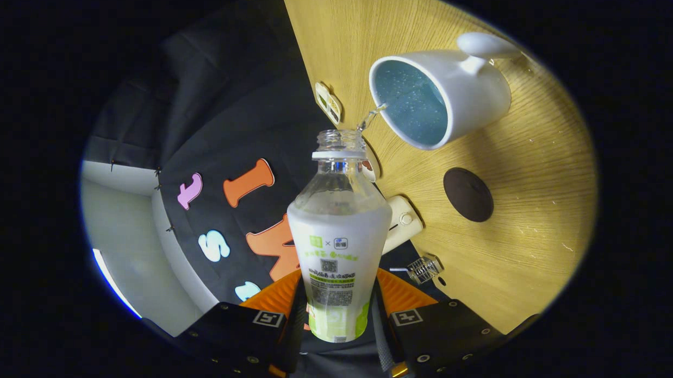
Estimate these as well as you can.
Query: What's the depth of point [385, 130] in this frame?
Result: 364 mm
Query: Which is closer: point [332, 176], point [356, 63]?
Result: point [332, 176]
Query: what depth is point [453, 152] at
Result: 213 mm
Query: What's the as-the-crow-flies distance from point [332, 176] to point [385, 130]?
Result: 322 mm
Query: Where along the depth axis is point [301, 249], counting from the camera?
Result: 92 mm
